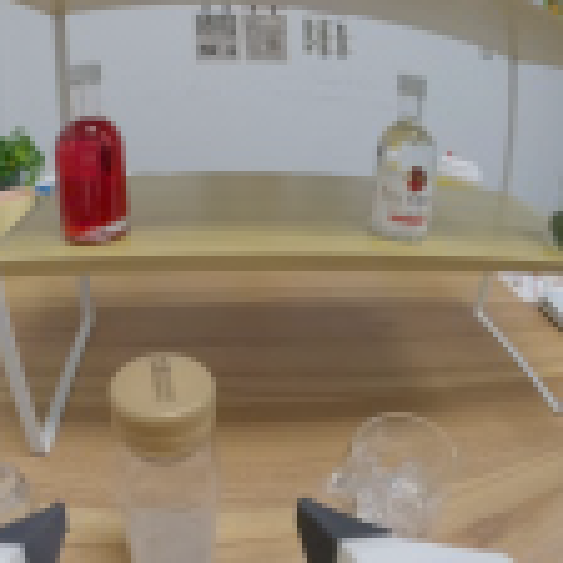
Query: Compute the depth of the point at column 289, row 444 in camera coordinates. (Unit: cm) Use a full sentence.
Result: From where the picture was taken, the point at column 289, row 444 is about 31.8 cm away.
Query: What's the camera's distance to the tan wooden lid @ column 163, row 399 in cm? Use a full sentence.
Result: The photo places the tan wooden lid @ column 163, row 399 at a depth of 14.1 cm.
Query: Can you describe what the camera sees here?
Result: Two bottles, one with red liquid and one clear with a printed label, stand on a light wooden shelf with pale metal legs. Below it, on a wood-grain surface, are a clear container with a tan lid and a clear glass. The dark tips of a gripper show at the bottom edge, and a pale wall is in the background.
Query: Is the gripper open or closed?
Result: The gripper is open.
